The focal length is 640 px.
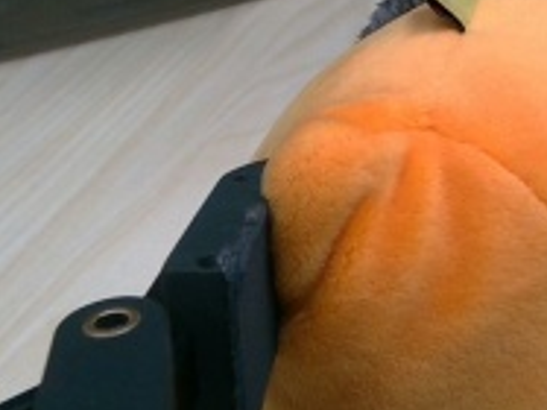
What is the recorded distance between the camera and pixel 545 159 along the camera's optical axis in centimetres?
7.9

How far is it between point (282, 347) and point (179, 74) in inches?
9.11

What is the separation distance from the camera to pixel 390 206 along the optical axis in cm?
8.2

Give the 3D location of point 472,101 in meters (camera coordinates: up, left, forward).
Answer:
(0.014, -0.027, 0.083)

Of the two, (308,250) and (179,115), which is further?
(179,115)

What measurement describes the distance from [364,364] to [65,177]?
21.1cm

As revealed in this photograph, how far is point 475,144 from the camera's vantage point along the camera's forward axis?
0.080 meters

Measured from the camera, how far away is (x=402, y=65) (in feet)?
0.290

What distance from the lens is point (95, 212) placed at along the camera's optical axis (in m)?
0.255

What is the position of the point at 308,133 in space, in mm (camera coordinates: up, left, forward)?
(10, -5, 88)

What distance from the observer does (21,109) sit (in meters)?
0.300

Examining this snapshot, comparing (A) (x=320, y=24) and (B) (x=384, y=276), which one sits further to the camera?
(A) (x=320, y=24)

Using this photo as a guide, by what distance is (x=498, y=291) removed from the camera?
0.256ft

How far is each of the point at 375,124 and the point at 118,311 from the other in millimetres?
39

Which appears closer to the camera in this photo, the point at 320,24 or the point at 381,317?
the point at 381,317

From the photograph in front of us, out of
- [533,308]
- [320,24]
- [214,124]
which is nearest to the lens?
[533,308]

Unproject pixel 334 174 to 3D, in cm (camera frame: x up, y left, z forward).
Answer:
(0.4, -0.8, 8.3)

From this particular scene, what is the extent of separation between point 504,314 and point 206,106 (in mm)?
223

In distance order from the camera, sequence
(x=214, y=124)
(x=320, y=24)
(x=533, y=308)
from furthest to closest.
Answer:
1. (x=320, y=24)
2. (x=214, y=124)
3. (x=533, y=308)

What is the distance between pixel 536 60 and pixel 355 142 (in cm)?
2.9

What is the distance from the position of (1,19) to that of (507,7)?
27.3 cm

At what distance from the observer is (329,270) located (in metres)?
0.085

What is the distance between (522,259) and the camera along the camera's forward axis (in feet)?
0.255
